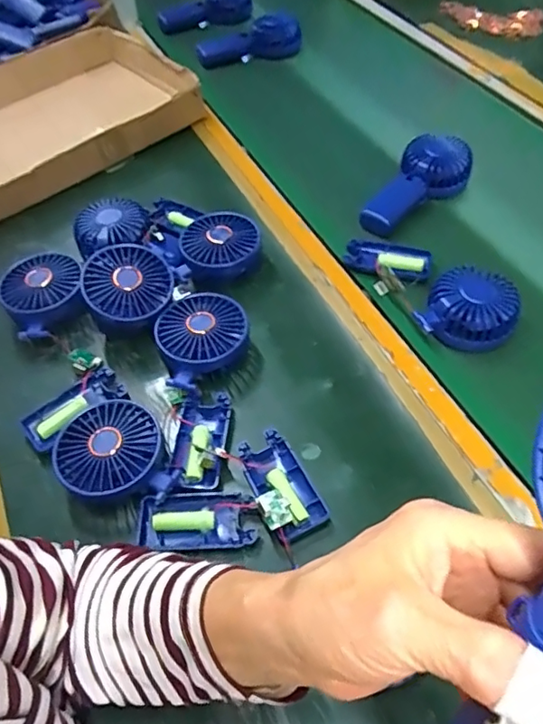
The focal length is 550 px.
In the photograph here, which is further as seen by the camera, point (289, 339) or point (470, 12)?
point (470, 12)

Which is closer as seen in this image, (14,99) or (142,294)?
(142,294)

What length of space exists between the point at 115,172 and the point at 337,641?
2.380ft

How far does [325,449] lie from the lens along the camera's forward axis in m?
0.478

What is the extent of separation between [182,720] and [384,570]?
0.255 metres

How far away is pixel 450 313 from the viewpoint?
52.3 cm

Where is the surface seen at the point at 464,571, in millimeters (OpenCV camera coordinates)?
(70, 76, 198)

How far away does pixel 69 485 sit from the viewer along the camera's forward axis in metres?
0.433

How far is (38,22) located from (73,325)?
0.741 m

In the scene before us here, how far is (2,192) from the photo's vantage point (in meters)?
0.669

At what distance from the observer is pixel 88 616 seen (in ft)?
1.004

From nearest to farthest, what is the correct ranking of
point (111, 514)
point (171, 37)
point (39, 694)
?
point (39, 694), point (111, 514), point (171, 37)

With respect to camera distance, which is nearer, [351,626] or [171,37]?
[351,626]

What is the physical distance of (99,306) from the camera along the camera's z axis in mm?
535

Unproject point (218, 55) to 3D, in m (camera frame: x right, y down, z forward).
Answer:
(-0.091, -0.524, 0.944)

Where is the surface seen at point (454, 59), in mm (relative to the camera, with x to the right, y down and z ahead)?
(308, -511, 931)

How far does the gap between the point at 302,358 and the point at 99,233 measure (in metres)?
0.271

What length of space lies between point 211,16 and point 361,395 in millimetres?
908

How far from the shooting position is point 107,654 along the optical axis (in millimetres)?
295

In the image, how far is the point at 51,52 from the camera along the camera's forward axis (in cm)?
88.5

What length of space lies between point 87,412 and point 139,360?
99mm

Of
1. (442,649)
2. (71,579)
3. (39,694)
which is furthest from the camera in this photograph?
(71,579)

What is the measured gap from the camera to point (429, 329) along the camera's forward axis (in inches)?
21.21
